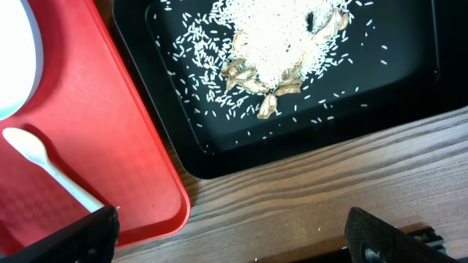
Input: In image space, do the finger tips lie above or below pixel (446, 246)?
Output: In the camera image, the finger tips are above pixel (446, 246).
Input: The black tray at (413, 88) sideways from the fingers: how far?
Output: Something like 173 mm right.
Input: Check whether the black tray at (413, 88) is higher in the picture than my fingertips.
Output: Yes.
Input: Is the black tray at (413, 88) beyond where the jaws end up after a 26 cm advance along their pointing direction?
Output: no
